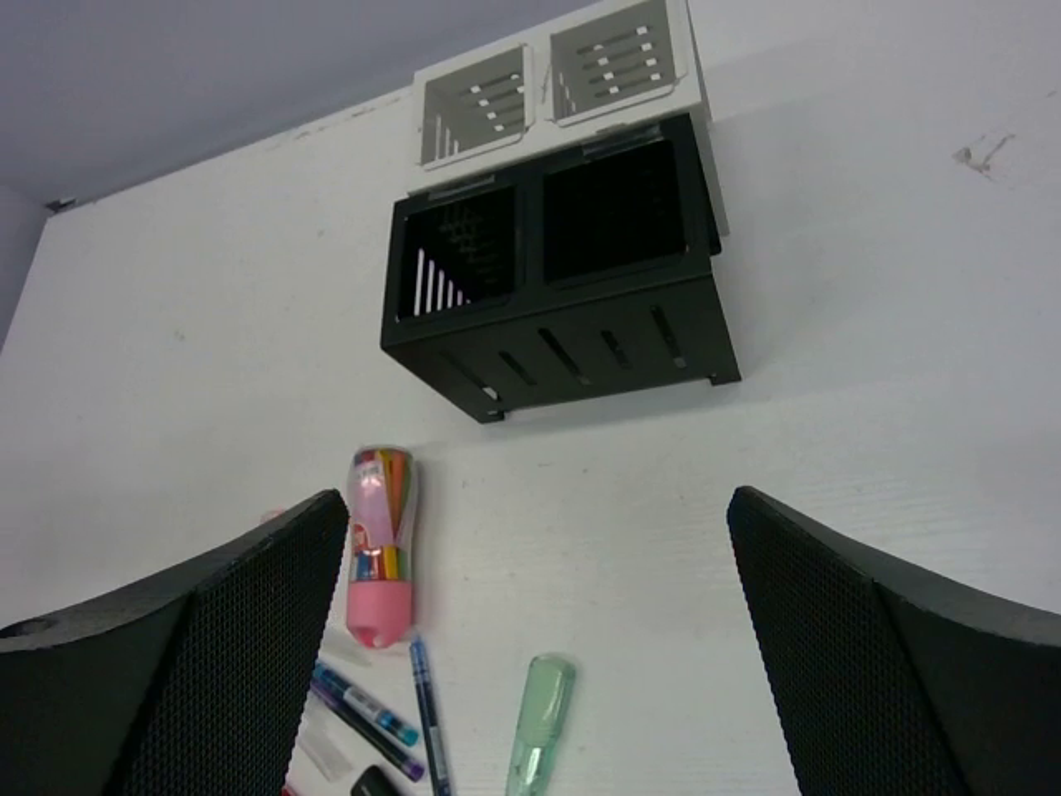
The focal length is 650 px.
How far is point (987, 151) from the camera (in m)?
0.42
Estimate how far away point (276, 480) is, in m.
0.54
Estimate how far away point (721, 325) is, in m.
0.36
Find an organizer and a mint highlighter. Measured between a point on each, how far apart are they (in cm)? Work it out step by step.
Organizer: at (551, 281), depth ~ 35.4 cm
Mint highlighter: at (551, 675), depth ~ 38.8 cm
Gap across the image ~ 22.9 cm
Depth gap = 38.8 - 35.4 = 3.4 cm
Total distance = sqrt(gap across the image**2 + depth gap**2) = sqrt(22.9**2 + 3.4**2) = 23.2 cm
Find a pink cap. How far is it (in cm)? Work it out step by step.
Pixel: (377, 604)
Opposite edges: (379, 581), (379, 647)
Size in the image = 647 - 581 = 66 px
Actual size ~ 4.2 cm
Distance = focal length * actual size / size in the image = 650 * 4.2 / 66 = 41.4 cm
